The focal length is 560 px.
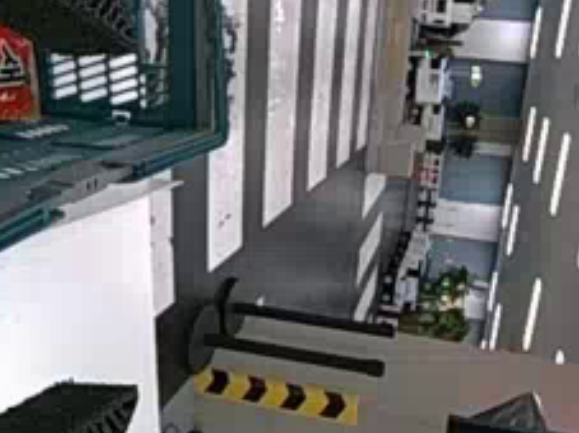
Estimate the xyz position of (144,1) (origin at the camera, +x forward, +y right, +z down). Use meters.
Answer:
(0.413, -0.104, -0.156)

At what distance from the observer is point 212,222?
268.3cm

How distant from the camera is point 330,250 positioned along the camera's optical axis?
5380mm

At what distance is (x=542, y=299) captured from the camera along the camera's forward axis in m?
7.840

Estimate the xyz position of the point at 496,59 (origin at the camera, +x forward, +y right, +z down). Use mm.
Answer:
(12090, 4669, -3559)

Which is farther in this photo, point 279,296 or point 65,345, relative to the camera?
point 279,296

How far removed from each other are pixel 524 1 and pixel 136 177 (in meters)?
13.428

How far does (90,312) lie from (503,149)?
12.897m

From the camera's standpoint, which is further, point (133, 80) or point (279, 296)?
point (279, 296)

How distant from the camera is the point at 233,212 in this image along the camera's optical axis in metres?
2.895

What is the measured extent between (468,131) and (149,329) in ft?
41.637

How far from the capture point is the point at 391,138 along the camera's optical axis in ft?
23.473

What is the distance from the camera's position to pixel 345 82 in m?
4.990

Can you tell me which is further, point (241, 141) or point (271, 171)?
point (271, 171)

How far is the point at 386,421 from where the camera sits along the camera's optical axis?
2.474 metres

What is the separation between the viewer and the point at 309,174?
13.845 ft

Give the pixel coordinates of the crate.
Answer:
[218,57]

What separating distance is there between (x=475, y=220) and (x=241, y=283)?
10.674 m
